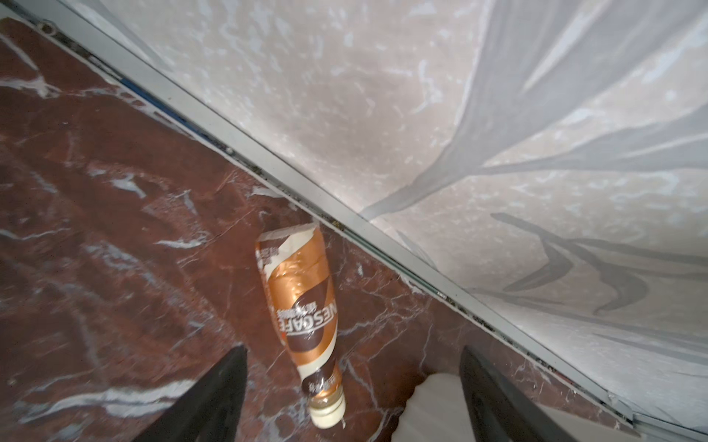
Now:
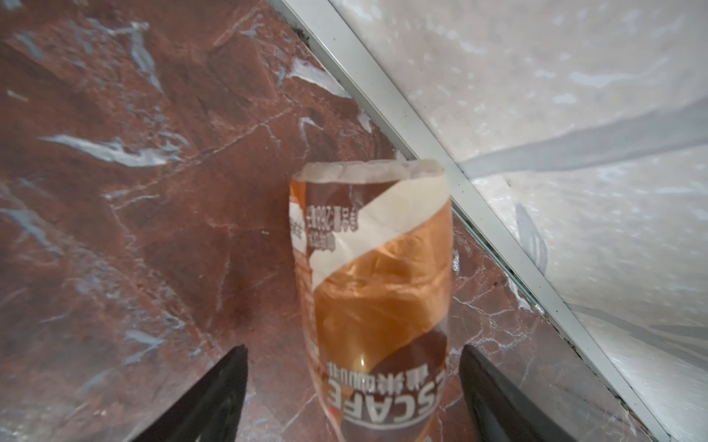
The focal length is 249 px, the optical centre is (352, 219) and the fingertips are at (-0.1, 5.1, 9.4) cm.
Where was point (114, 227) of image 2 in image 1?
[181, 275]
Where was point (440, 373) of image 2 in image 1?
[324, 307]
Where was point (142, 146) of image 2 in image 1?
[190, 238]
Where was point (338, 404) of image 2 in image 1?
[283, 329]
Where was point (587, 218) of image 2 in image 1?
[426, 232]
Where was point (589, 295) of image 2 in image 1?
[466, 279]
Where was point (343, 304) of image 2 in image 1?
[277, 282]
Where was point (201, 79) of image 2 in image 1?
[212, 205]
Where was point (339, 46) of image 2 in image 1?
[277, 171]
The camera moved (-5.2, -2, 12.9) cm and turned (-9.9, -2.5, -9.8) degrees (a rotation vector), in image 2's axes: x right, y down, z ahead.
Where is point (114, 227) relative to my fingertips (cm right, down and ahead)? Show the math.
Same point in image 1: (181, 275)
Lens distortion: small
Without the rotation = (181, 275) rotated by (9.9, 2.5, 9.8) degrees = (196, 203)
Parallax in x = 196 - 114 = 82 px
Pixels from centre = 196 - 352 = -156 px
Depth = (focal length * move right - pixels from centre * move ahead) / parallax = (249 * (-5.2) - (-156) * 12.9) / 82 = (-1294.8 - (-2012.4)) / 82 = 717.6 / 82 = 8.8 cm
Right of the camera = (x - centre x) * depth / focal length = (114 - 352) * 8.8 / 249 = -8.4 cm
Down from the camera = (y - centre y) * depth / focal length = (227 - 219) * 8.8 / 249 = 0.3 cm
From the fingertips = (right, down, depth) - fingertips = (-8.4, 0.3, 8.8) - (-0.1, 5.1, 9.4) = (-8.3, -4.8, -0.6) cm
Between the fingers? no
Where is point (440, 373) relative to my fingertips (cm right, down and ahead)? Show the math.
Same point in image 1: (324, 307)
Lens distortion: small
Without the rotation = (324, 307) rotated by (9.9, 2.5, 9.8) degrees = (326, 256)
Parallax in y = 256 - 373 = -117 px
Pixels from centre = 256 - 219 = 37 px
Depth = (focal length * move down - pixels from centre * move ahead) / parallax = (249 * (-2) - 37 * 12.9) / (-117) = (-498 - 477.3) / (-117) = -975.3 / (-117) = 8.3 cm
Right of the camera ~ 3.0 cm
Down from the camera ~ 4.8 cm
From the fingertips = (right, down, depth) - fingertips = (3.0, 4.8, 8.3) - (-0.1, 5.1, 9.4) = (3.1, -0.3, -1.1) cm
Between the fingers? maybe
